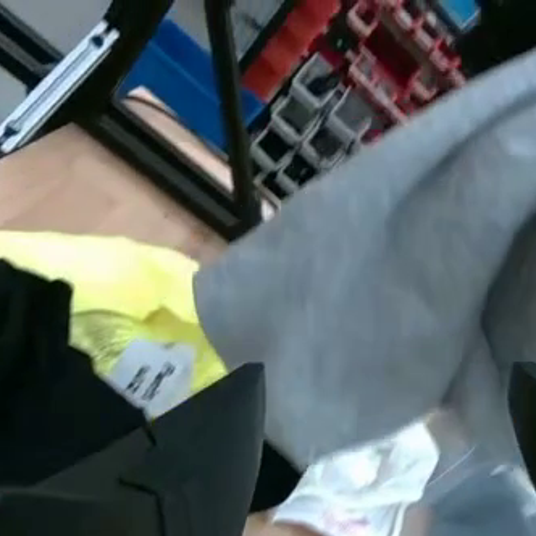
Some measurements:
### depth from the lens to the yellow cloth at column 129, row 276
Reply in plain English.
I'd say 0.377 m.

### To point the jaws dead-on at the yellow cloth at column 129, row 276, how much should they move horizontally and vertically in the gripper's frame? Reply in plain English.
It's 0.158 m to the left and 0.066 m down in the gripper's frame.

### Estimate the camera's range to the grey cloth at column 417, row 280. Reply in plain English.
Its depth is about 0.178 m.

